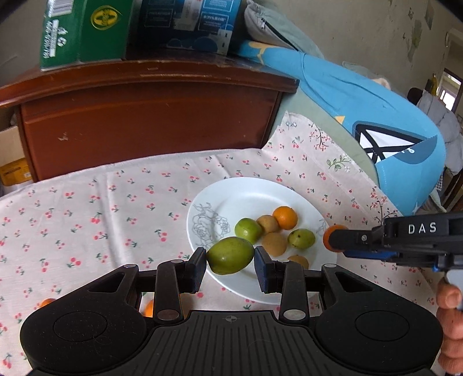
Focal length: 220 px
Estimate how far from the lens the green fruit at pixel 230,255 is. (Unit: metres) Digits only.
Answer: 0.134
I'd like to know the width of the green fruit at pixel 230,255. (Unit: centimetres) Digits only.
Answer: 3.1
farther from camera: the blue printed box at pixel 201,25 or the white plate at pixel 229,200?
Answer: blue printed box
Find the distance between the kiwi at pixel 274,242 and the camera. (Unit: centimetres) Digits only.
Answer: 24.2
